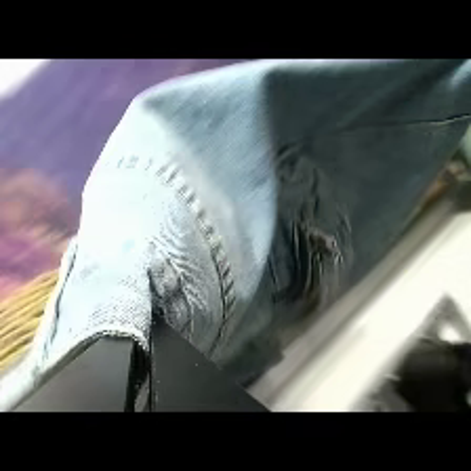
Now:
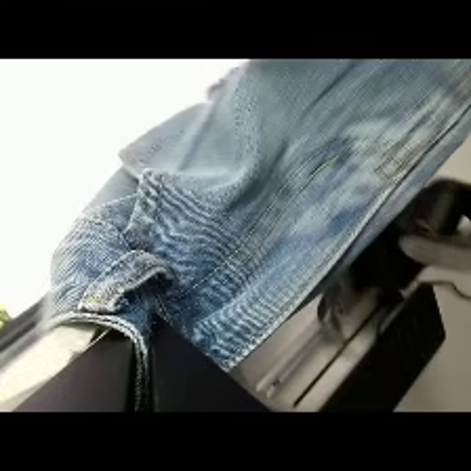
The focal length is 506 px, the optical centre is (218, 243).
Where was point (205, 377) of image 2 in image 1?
on the gripper
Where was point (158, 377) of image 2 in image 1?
on the gripper
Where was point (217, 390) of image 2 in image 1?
on the gripper
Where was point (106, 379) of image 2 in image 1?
on the gripper
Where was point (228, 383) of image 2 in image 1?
on the gripper
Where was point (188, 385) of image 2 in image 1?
on the gripper
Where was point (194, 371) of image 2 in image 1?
on the gripper
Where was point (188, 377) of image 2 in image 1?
on the gripper
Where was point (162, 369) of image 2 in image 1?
on the gripper
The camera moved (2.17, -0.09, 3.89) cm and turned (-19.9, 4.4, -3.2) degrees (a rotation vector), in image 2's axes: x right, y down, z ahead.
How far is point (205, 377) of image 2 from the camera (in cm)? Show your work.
In image 1: it moves with the camera, so can't triangulate
Estimated depth ~ 11.3 cm
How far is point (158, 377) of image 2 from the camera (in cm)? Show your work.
In image 1: it moves with the camera, so can't triangulate
Estimated depth ~ 11.6 cm
